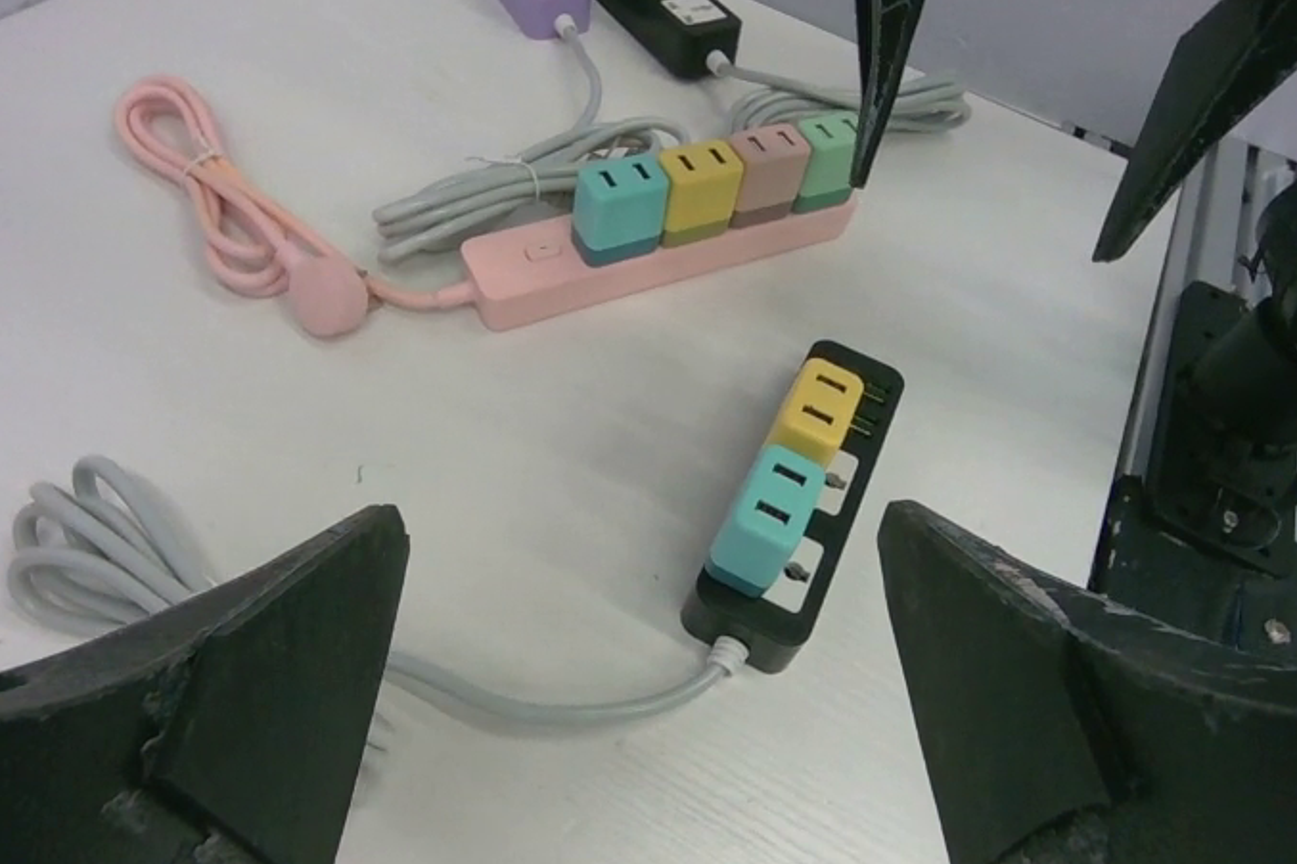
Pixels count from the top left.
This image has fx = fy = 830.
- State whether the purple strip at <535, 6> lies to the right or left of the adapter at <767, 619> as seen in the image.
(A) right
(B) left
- B
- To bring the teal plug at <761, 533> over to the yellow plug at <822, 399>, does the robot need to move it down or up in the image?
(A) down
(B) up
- B
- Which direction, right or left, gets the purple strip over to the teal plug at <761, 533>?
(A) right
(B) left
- A
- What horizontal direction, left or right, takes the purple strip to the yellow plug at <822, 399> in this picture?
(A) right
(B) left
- A
